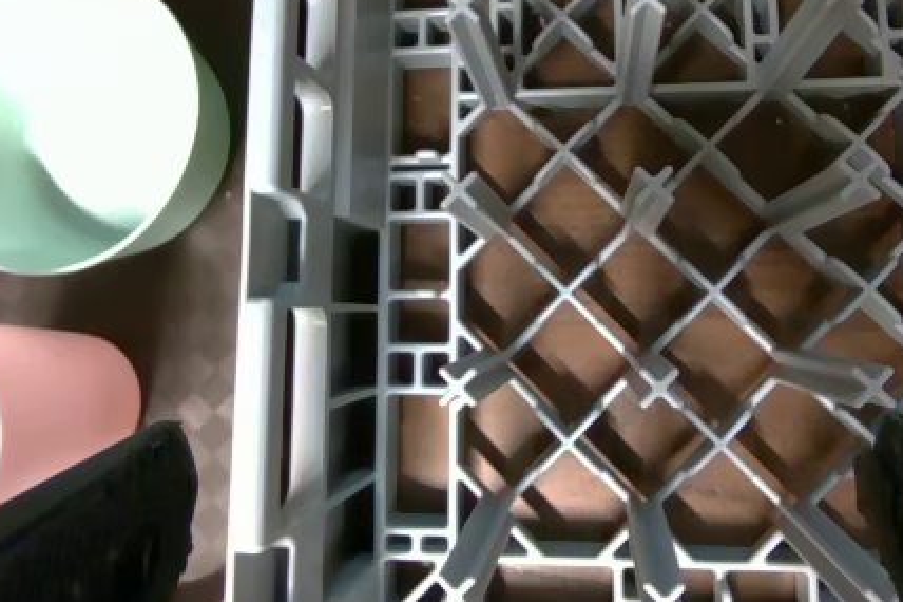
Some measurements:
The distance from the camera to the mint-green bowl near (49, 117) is 11.7 inches.
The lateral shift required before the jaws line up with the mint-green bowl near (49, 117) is 8.1 inches left.
